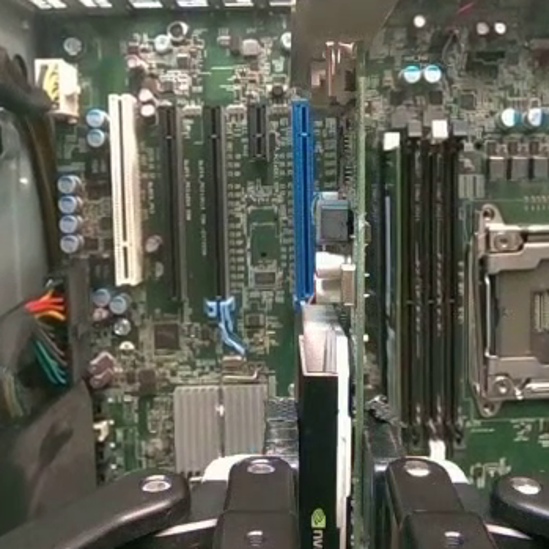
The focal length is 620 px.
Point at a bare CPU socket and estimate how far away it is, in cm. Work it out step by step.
Location: (548, 309)
Opposite edges: (545, 225), (545, 398)
Span in the image = 398 - 225 = 173 px
Physical span ≈ 8.3 cm
Depth = focal length * physical span / span in the image = 620 * 8.3 / 173 = 29.7 cm
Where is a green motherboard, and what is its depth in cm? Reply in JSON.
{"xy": [224, 236], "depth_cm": 28.9}
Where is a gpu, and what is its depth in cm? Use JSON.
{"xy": [323, 541], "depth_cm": 12.3}
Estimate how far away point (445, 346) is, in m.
0.295
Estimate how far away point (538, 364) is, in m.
0.295
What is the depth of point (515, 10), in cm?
28.5
